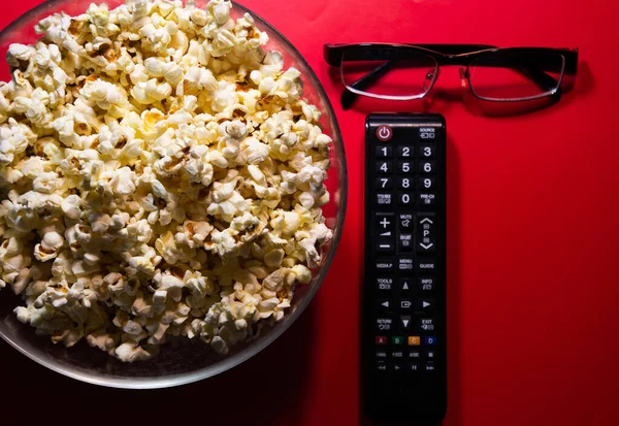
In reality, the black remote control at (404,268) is 4.3 centimetres wide.
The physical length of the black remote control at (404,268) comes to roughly 16.9 centimetres.
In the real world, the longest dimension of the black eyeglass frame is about 14.2 centimetres.
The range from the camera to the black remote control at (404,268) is 59.7 centimetres.
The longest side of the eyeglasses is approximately 14.3 centimetres.
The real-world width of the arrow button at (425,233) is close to 1.1 centimetres.
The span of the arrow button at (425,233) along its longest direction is 2.1 centimetres.
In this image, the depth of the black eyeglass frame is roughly 61.0 centimetres.
